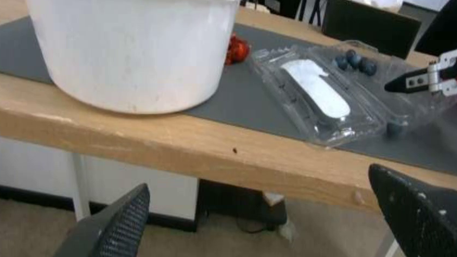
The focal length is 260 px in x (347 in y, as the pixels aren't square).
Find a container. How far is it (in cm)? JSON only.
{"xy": [133, 34], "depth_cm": 20.2}
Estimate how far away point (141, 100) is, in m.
0.237
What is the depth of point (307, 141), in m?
0.284
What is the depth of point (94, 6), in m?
0.189
